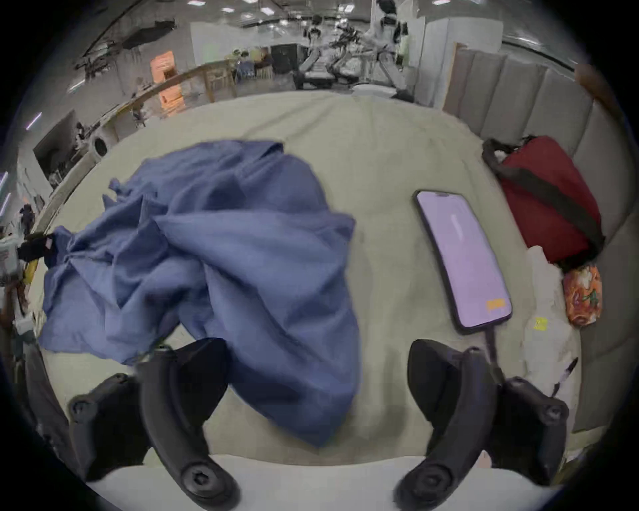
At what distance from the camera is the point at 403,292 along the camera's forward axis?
0.14 metres

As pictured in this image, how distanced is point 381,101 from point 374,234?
25.11 inches

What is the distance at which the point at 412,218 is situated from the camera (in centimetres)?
17.6

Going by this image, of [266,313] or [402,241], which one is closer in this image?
[266,313]

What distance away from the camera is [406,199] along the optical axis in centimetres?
19.1

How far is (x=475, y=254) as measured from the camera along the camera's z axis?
14.6cm

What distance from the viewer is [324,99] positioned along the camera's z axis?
45.7 centimetres

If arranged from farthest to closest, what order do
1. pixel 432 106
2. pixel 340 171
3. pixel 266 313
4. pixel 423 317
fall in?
1. pixel 432 106
2. pixel 340 171
3. pixel 423 317
4. pixel 266 313

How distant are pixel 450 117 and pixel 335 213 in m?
0.72

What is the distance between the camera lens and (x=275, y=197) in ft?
0.53

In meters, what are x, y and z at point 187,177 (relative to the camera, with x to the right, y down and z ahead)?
(-0.170, -0.101, 0.190)

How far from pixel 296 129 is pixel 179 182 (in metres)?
0.22

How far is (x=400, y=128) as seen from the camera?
32.0 centimetres

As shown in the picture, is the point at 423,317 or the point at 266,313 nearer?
the point at 266,313

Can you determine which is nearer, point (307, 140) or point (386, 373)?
point (386, 373)

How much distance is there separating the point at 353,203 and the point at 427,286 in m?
0.11

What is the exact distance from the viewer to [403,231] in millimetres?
166

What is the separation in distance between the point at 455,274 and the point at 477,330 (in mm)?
53

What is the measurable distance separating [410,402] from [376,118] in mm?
500

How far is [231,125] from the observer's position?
1.114 feet

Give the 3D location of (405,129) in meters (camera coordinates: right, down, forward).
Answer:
(0.184, -0.269, 0.318)

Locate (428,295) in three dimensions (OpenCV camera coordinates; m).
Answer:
(0.087, 0.032, 0.133)

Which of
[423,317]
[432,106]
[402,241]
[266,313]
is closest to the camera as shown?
[266,313]
